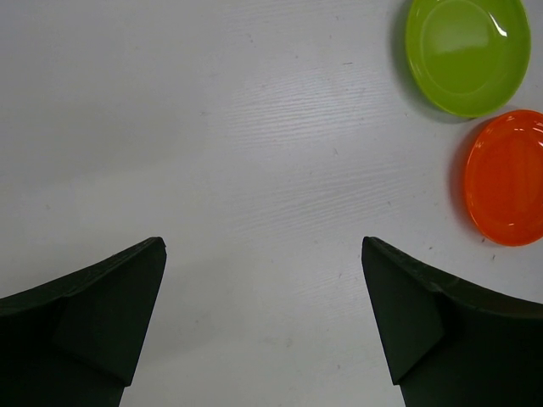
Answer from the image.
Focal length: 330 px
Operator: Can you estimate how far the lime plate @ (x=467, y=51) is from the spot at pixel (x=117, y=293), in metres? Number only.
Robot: 0.400
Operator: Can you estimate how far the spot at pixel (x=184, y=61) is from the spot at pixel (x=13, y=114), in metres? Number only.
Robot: 0.144
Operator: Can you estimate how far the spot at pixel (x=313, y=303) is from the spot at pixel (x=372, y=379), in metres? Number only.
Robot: 0.117
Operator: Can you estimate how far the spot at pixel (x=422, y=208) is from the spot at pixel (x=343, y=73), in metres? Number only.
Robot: 0.164
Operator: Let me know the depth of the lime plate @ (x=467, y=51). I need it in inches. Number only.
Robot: 13.7
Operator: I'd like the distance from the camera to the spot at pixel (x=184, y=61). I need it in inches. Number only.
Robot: 11.4
